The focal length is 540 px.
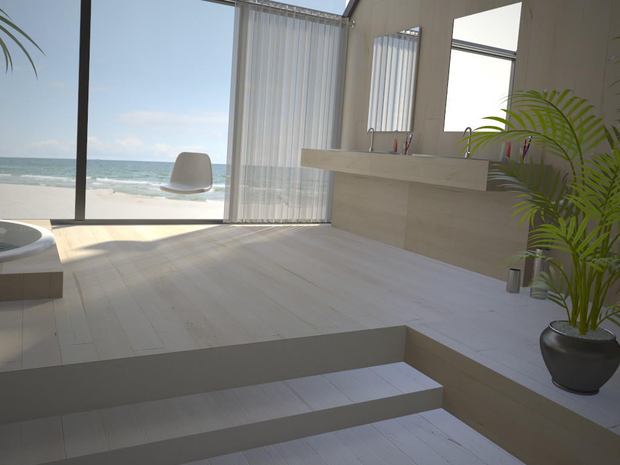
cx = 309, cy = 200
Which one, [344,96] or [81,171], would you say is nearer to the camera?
[81,171]

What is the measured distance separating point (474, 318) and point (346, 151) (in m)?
2.18

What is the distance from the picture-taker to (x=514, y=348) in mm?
2247

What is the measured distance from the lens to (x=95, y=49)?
1381 centimetres

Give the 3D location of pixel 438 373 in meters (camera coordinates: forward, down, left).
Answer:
(2.26, 0.73, -0.54)

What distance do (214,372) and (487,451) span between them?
3.41 feet

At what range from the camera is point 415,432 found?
6.65 ft

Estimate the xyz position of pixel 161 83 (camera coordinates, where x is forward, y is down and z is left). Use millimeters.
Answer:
(14494, -3167, 4003)

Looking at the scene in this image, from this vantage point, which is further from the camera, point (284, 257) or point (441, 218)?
point (441, 218)

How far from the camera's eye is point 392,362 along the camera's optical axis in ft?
7.99

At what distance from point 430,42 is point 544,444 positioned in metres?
3.34

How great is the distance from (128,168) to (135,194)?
710mm

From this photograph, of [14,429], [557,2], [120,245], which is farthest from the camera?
[120,245]

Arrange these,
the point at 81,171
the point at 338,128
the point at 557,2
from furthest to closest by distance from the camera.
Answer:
1. the point at 338,128
2. the point at 81,171
3. the point at 557,2

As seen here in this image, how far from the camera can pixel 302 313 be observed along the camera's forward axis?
2.53 metres

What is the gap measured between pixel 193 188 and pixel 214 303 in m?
2.06

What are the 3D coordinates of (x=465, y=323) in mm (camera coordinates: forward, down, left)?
(2550, 584, -742)

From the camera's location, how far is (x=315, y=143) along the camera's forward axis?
537 centimetres

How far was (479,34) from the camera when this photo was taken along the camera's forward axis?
391 centimetres

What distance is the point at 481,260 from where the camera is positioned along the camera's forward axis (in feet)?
12.1

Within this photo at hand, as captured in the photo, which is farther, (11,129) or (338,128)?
(11,129)

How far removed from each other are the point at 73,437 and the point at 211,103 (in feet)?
45.4

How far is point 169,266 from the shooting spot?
3.28 m
